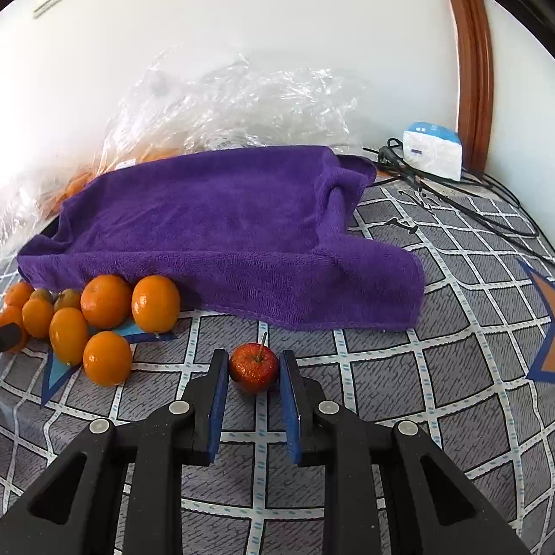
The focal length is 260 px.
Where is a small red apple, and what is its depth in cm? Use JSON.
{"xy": [254, 365], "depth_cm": 10.9}
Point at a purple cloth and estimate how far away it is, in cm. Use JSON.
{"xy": [247, 228], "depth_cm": 21.3}
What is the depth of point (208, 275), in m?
0.149
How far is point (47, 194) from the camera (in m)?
0.319
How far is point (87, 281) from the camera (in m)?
0.184
